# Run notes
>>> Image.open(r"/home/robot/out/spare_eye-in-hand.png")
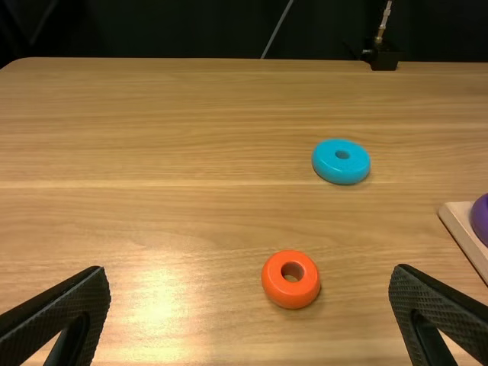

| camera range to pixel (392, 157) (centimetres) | 35 |
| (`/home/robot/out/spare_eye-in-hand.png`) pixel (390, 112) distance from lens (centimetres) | 43 |
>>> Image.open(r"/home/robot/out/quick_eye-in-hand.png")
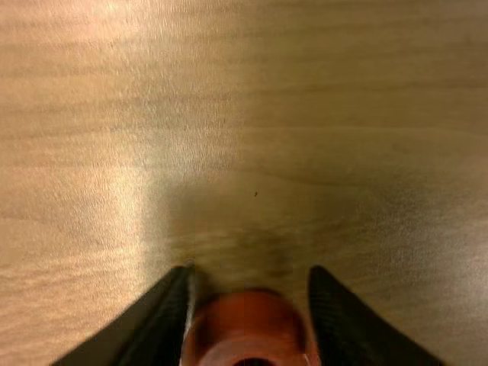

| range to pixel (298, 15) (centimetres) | 8 |
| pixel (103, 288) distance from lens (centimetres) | 10 |
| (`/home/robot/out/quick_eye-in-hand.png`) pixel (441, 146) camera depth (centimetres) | 9 |
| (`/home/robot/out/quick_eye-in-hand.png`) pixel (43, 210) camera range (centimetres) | 9 |
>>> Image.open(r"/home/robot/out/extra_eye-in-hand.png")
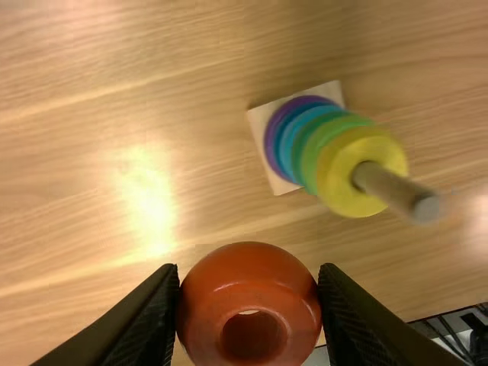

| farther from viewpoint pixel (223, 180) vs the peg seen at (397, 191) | pixel (223, 180) |
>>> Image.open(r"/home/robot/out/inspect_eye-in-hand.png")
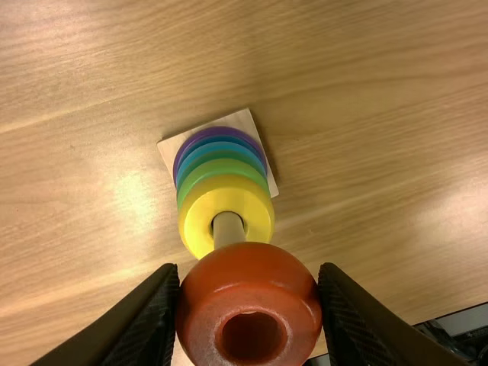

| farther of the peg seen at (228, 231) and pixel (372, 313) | peg seen at (228, 231) |
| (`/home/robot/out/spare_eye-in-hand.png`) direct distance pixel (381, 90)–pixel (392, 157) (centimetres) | 18 |
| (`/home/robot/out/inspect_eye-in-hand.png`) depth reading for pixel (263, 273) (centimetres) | 8 |
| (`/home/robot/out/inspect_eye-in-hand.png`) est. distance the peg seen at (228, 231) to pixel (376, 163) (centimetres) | 22 |
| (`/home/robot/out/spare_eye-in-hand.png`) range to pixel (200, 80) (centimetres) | 50 |
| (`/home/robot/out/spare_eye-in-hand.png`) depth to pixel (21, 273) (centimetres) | 23 |
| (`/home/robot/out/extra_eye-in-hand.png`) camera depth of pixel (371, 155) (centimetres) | 15 |
